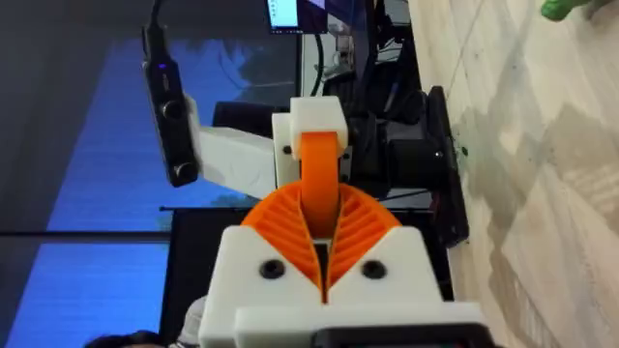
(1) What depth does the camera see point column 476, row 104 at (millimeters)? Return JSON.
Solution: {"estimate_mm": 364}
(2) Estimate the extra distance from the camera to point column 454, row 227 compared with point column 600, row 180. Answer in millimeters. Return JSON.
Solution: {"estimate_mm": 186}
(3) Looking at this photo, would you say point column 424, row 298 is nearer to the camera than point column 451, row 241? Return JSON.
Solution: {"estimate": true}
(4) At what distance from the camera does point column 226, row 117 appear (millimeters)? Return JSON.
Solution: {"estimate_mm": 346}
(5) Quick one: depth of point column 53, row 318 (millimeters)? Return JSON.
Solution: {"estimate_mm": 2239}
